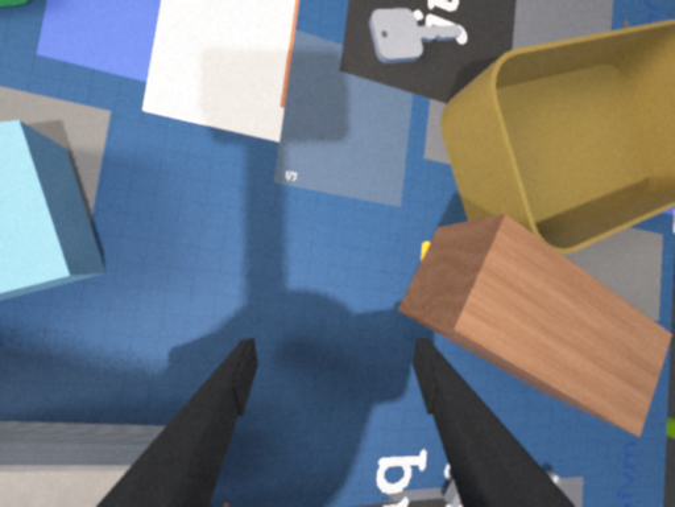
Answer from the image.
the spot at column 191, row 244 to the key seen at column 405, row 34 straight line (millimeters) = 161
the block seen at column 66, row 461 to the spot at column 321, row 275 straight line (millimeters) = 114
the spot at column 154, row 225 to the tray seen at column 570, row 135 straight line (millimeters) = 253
the spot at column 508, row 185 to the spot at column 390, row 329 straight line (millimeters) = 93
